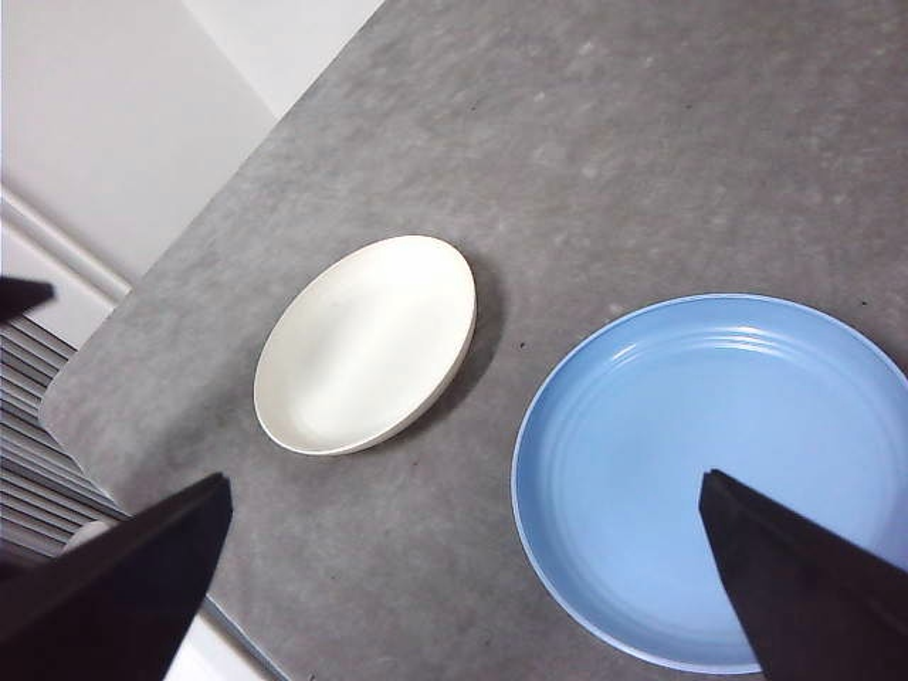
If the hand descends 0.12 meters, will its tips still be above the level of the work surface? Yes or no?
yes

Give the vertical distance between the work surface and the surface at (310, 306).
about 0.017 meters

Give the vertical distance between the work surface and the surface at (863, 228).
about 0.000 meters

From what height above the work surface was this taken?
about 0.337 meters

